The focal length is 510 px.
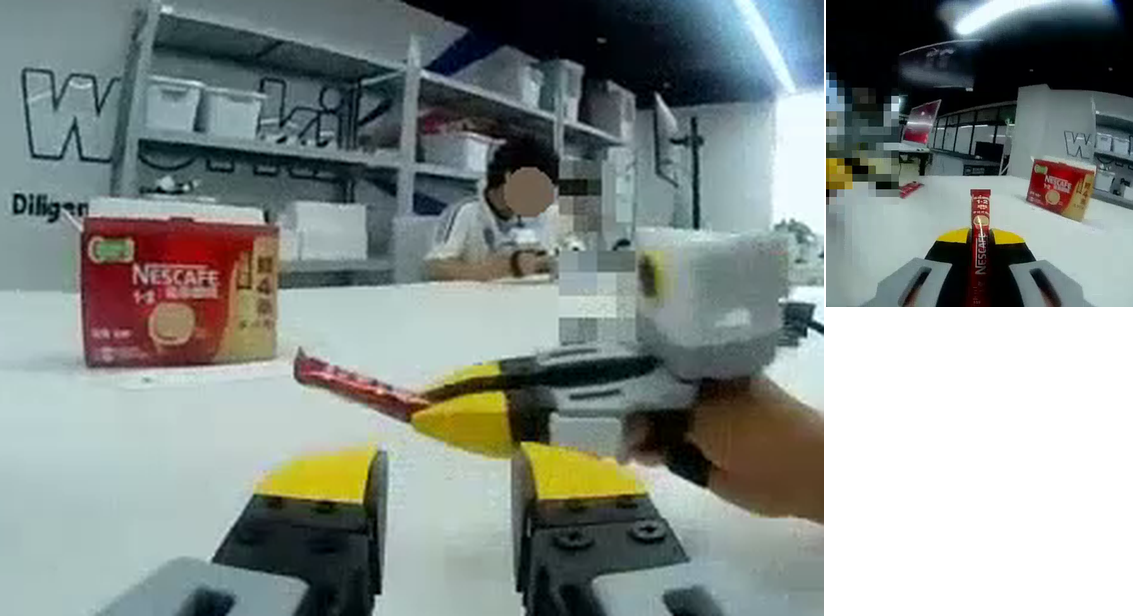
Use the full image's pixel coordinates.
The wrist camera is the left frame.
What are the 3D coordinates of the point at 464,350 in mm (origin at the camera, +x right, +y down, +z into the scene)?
(75, 61, 729)

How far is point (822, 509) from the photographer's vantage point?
7.16 inches

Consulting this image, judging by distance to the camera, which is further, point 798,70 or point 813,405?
point 798,70

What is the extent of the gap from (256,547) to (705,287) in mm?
204

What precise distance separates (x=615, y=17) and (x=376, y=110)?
2.10m

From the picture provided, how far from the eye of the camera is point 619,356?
0.25 meters

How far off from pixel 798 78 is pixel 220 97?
18.842ft

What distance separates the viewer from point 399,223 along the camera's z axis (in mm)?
2315

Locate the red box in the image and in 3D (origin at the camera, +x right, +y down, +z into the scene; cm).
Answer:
(180,297), at (-26.4, -0.3, 53.4)

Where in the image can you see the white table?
[8, 476]

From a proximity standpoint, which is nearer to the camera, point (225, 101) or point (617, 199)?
point (225, 101)

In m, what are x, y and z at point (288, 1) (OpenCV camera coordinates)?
(-0.841, -1.881, 2.689)

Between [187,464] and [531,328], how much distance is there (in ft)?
2.24

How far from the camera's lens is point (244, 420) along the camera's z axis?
0.43m

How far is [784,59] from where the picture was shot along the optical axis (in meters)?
3.45

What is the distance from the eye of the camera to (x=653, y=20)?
3236mm

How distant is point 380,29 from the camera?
3.19 m

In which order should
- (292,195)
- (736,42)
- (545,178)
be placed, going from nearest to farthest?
1. (545,178)
2. (292,195)
3. (736,42)

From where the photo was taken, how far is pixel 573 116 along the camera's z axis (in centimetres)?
385.1
